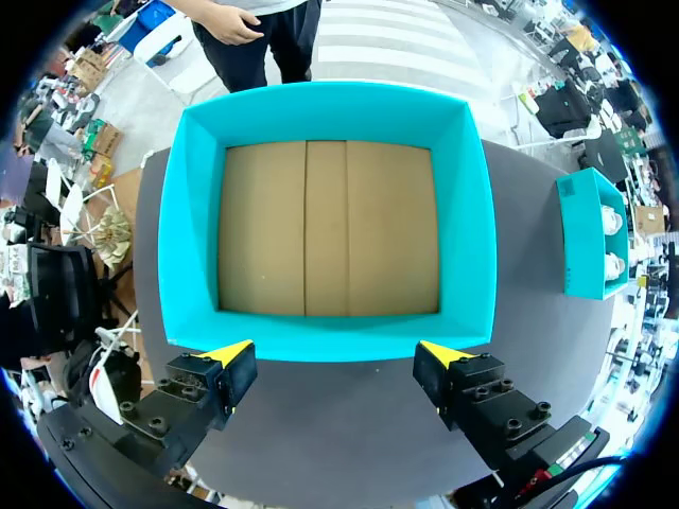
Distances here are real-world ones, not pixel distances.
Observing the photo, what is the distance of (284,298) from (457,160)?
319 mm

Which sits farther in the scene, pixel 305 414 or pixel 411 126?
pixel 305 414

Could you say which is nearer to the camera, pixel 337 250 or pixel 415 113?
pixel 415 113

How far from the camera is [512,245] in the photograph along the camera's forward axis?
0.342m

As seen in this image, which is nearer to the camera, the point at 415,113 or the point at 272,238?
the point at 415,113

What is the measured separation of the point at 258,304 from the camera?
327mm

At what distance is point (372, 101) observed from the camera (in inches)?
8.88

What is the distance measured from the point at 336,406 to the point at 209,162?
1.501ft

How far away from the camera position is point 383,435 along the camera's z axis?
339mm

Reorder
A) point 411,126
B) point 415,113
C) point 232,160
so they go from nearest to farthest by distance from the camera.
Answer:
1. point 415,113
2. point 411,126
3. point 232,160

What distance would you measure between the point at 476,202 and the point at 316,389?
370mm

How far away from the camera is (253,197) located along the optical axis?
328 millimetres

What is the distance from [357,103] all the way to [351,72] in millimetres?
1301

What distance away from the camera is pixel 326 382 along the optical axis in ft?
1.104

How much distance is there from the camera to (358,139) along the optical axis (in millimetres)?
326

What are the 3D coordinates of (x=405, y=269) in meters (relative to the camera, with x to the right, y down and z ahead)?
(0.105, 0.015, 0.332)

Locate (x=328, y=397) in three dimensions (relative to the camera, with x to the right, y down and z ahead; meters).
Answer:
(-0.015, 0.237, 0.337)

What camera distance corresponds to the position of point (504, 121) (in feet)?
3.487

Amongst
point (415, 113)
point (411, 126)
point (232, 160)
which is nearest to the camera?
point (415, 113)

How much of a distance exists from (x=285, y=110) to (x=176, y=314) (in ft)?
0.958

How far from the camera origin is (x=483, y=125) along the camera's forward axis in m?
1.068

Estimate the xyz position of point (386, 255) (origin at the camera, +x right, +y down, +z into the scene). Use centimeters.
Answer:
(7.4, -0.7, 33.1)

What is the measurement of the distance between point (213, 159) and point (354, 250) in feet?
0.882
